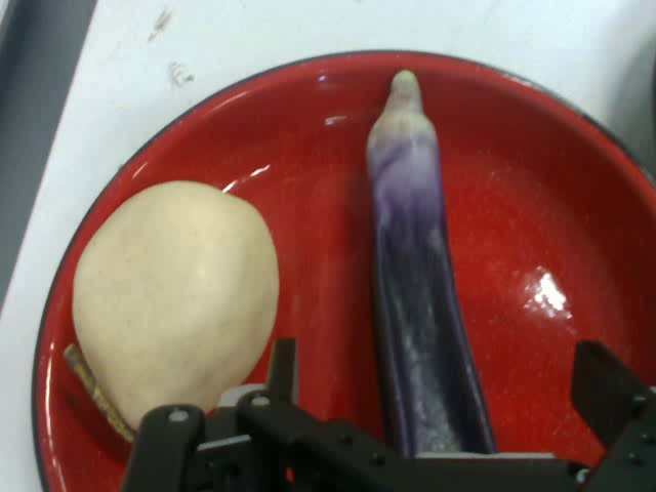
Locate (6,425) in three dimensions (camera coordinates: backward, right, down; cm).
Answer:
(-26.5, -13.7, 7.7)

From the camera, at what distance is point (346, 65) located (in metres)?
0.259

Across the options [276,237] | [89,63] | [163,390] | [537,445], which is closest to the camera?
[163,390]

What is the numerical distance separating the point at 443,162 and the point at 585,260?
0.070 m

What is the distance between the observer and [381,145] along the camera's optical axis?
242 millimetres

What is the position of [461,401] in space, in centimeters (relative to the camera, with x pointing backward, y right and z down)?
(-20.5, 4.4, 5.1)

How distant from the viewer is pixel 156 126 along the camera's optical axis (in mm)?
305

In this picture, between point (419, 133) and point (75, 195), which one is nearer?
point (419, 133)

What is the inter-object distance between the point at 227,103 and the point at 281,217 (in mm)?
54

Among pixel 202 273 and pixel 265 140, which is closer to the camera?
pixel 202 273

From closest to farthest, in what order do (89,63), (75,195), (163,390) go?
(163,390)
(75,195)
(89,63)

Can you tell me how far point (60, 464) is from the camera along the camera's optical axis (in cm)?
22.5

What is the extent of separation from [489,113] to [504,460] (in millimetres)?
176

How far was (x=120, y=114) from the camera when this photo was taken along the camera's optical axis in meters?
0.311

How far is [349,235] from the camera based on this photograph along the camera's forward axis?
268 millimetres

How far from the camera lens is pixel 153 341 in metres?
0.199

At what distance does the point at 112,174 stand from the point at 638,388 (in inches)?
9.64

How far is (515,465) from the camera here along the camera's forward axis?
0.104m

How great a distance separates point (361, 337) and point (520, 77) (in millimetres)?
122

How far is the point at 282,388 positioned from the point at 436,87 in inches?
6.35

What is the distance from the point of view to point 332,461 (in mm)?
108

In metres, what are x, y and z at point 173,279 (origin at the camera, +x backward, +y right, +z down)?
(-0.203, -0.051, 0.011)
